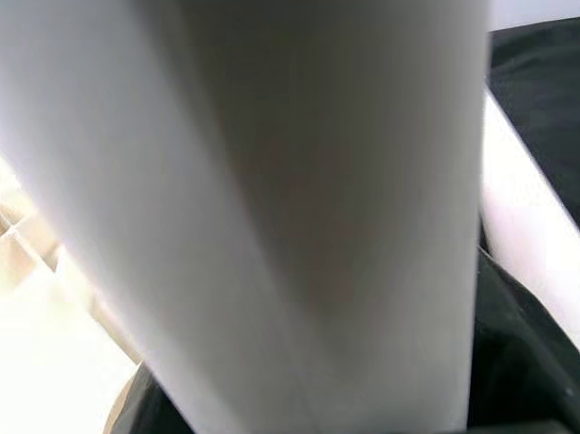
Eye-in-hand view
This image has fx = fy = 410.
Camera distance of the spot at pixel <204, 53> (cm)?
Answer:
3.8 cm
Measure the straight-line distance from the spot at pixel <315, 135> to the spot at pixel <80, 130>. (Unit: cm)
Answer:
2.5 cm
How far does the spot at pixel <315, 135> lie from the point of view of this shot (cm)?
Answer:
4.3 cm
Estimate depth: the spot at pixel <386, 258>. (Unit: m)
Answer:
0.052 m
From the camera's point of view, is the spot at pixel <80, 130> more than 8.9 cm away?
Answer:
nope
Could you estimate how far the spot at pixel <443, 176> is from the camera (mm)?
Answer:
51 mm
